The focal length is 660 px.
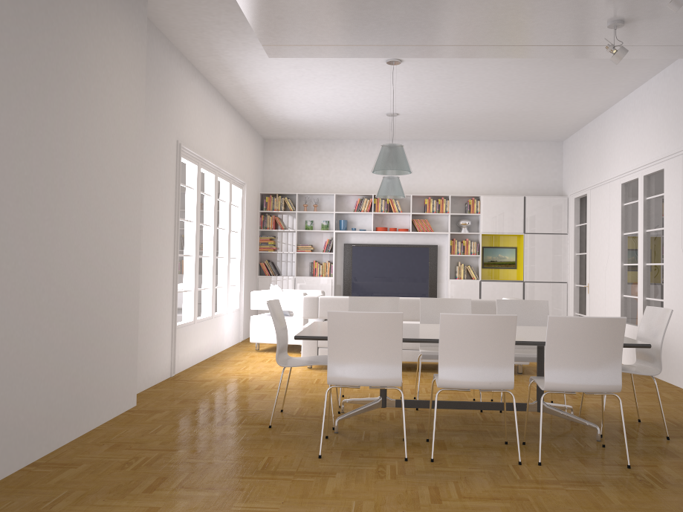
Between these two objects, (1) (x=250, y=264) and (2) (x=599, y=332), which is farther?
(1) (x=250, y=264)

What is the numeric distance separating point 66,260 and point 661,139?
639 centimetres

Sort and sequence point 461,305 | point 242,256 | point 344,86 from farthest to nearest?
point 242,256
point 344,86
point 461,305

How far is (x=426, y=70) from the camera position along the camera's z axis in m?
7.60

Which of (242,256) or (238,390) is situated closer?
(238,390)

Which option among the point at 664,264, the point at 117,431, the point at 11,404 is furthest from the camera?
the point at 664,264

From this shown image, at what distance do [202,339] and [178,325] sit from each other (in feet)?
3.17

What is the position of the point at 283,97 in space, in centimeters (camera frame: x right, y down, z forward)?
(-79, -217, 901)

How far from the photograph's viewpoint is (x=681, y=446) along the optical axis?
453cm

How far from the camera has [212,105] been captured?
8453 mm

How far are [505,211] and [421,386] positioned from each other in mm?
5448

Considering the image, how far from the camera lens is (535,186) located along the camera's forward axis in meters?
11.7

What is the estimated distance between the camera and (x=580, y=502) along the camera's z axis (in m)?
3.42

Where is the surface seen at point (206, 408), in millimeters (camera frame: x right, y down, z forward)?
(-1122, 1271, 5543)

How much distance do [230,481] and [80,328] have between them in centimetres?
165

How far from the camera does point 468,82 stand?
26.4 ft

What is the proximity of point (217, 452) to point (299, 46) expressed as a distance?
3.92 meters

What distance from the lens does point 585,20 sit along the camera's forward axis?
551 cm

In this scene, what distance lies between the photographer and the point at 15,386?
3.79 metres

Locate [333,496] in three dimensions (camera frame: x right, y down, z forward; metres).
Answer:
(-0.04, 1.26, 3.46)

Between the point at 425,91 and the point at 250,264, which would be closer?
the point at 425,91

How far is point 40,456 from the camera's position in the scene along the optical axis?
13.4ft

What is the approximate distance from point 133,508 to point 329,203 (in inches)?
349
